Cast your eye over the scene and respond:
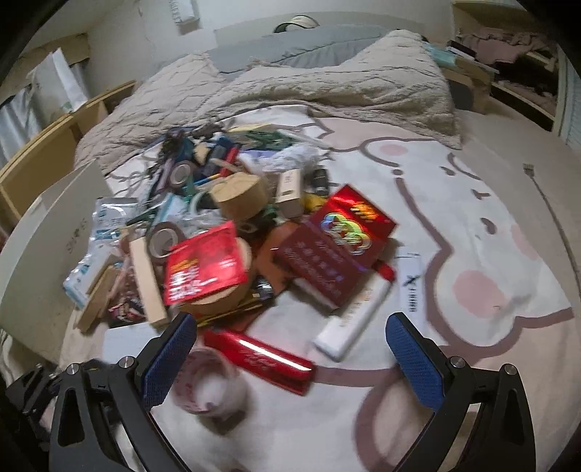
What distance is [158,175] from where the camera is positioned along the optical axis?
0.875 ft

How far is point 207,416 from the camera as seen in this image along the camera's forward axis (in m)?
0.109

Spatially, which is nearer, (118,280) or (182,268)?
(182,268)

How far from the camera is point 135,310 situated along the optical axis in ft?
0.549

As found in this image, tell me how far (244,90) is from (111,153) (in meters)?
0.437

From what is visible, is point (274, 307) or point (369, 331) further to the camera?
point (274, 307)

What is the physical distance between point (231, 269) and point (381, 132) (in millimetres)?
332

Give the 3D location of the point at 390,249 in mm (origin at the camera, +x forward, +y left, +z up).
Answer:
(170, -79, 1)

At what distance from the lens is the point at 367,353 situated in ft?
0.408

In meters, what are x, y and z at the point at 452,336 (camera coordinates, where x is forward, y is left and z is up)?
(0.113, -0.106, -0.057)

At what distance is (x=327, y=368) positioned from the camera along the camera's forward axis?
124mm

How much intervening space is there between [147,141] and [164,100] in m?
0.167

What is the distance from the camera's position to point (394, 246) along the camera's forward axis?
171 mm

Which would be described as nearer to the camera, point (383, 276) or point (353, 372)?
point (353, 372)

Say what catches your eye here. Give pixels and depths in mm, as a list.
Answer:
- glossy red rectangular packet (258,354): 130 mm
- blurred tape roll (210,385): 126 mm

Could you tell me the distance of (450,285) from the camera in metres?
0.137

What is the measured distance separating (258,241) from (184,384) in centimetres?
13.1

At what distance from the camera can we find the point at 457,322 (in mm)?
118
